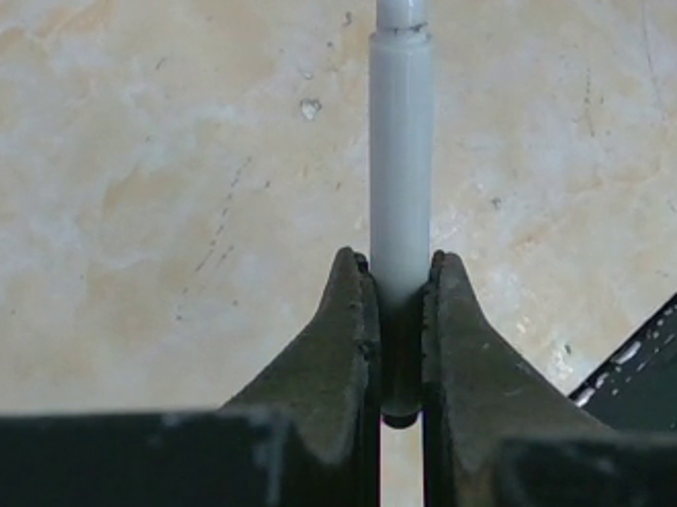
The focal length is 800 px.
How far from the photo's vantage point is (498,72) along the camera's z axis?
347 mm

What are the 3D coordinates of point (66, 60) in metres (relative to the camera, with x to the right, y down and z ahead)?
(-0.103, -0.074, 0.307)

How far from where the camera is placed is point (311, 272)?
324 millimetres

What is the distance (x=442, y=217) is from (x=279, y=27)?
10.5 centimetres

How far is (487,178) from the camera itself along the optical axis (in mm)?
343

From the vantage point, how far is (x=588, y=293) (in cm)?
35.1

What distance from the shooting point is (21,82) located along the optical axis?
303mm

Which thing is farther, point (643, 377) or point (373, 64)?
point (643, 377)

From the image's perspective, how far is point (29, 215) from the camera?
0.988ft

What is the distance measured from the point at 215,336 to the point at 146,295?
3.0 cm

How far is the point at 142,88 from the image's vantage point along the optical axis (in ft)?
1.025

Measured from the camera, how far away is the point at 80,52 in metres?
0.308

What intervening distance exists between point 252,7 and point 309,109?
1.90 inches

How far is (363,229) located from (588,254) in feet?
0.343

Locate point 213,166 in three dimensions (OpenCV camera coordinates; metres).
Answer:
(-0.049, -0.035, 0.317)

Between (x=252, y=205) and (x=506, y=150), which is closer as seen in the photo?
(x=252, y=205)

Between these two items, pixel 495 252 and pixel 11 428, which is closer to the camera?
pixel 11 428

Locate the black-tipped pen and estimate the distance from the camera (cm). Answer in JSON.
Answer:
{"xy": [399, 109], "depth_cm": 10.8}
